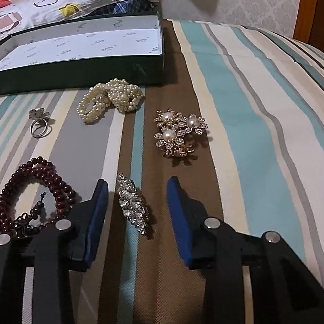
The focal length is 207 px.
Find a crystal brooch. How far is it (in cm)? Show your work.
Location: (134, 203)
Endpoints: (122, 211), (143, 198)
Size in pixels = √((143 − 122)² + (211 − 198)²) = 25 px
Physical size ≈ 1.4 cm
Distance = focal length × physical size ÷ size in pixels = 207 × 1.4 ÷ 25 = 11.6 cm
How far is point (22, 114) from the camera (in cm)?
19.7
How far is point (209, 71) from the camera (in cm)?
23.0
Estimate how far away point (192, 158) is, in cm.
14.3
